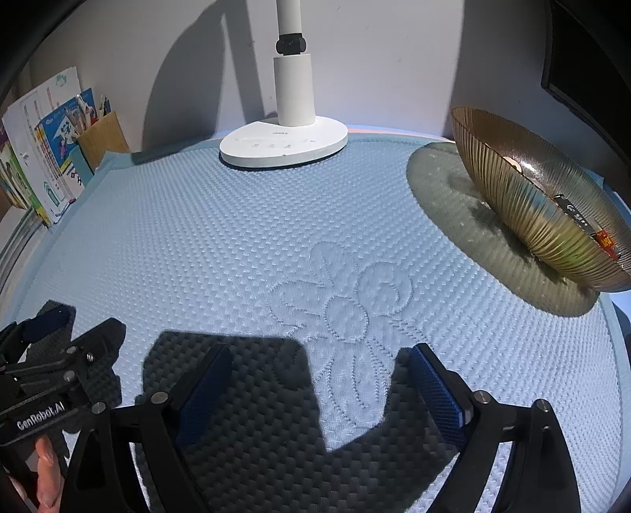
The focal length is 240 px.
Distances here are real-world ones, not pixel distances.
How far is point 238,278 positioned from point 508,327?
0.177 meters

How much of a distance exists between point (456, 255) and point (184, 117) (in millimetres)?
458

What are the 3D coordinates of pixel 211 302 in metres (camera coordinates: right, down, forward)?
(-0.065, 0.015, 0.139)

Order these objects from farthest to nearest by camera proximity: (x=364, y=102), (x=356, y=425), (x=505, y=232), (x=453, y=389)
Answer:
(x=364, y=102), (x=505, y=232), (x=356, y=425), (x=453, y=389)

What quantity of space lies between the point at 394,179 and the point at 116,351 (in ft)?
0.862

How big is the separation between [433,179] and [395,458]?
0.235 m

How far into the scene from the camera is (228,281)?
0.147m

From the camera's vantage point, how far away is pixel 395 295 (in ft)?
0.449

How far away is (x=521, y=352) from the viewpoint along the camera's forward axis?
0.107 meters

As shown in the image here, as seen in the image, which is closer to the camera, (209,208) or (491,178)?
(491,178)

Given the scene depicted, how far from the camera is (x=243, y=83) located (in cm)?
27.6

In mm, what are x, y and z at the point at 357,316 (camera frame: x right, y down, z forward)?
(21, 21, 130)

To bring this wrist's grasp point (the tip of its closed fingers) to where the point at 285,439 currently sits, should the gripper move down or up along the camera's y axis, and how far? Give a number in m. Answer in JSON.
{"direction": "down", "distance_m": 0.038}

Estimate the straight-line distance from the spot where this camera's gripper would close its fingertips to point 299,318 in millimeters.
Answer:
18

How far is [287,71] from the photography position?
0.207m

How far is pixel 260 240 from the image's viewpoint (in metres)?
0.167

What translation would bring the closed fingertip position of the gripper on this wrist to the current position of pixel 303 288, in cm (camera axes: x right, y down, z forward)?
(-0.9, -3.0, 1.3)

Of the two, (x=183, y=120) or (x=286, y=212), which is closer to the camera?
(x=286, y=212)

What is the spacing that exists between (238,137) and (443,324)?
0.292m

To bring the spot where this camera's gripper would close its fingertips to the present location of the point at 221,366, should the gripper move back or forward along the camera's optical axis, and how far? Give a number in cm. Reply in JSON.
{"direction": "back", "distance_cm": 3.1}

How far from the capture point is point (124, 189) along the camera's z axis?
240 millimetres

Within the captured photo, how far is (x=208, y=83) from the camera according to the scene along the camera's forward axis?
26.9 centimetres

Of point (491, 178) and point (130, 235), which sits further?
point (130, 235)

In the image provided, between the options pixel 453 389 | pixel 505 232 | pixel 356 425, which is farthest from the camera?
pixel 505 232

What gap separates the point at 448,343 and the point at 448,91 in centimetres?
36.7

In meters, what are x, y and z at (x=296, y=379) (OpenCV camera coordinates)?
(-0.010, 0.050, 0.112)

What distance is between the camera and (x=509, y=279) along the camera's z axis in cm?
13.9
